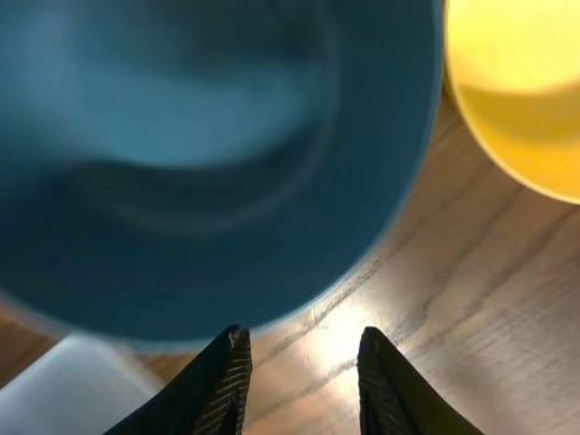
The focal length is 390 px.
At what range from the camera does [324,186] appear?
0.16 meters

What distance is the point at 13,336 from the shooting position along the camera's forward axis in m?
0.21

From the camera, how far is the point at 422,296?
0.615 ft

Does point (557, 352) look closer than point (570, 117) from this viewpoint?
No

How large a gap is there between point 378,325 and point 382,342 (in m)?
0.12

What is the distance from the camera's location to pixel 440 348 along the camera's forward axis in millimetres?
195

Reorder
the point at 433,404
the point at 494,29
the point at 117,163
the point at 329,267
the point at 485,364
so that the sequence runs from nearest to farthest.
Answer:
the point at 433,404, the point at 329,267, the point at 494,29, the point at 117,163, the point at 485,364

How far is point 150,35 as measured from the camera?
0.525 feet

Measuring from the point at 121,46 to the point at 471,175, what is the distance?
0.517ft

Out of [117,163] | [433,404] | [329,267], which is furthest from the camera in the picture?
[117,163]

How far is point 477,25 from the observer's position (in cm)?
14.9

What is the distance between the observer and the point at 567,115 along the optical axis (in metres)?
0.16

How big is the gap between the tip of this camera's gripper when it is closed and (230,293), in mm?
57

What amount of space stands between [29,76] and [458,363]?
0.761 feet

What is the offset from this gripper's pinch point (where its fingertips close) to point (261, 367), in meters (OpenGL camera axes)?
(-0.017, -0.044, -0.110)

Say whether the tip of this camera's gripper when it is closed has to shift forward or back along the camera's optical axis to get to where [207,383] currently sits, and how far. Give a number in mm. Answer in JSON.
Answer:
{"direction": "back", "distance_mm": 21}

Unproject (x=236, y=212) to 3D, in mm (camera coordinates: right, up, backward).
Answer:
(-24, 2, -177)

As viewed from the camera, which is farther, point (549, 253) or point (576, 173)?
point (549, 253)

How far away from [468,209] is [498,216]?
0.01m

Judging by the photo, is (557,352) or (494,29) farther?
(557,352)

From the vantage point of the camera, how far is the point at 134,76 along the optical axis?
0.17m

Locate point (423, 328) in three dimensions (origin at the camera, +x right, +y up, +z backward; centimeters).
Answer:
(6.6, -5.5, -19.3)

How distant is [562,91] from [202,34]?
0.15 metres

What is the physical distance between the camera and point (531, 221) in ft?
0.57

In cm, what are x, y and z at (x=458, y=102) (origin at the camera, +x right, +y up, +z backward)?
(5.9, 4.1, -13.6)

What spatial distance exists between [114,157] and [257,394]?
140mm

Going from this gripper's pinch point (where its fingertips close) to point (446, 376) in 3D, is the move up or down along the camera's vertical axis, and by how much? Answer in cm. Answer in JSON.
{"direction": "down", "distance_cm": 4.8}
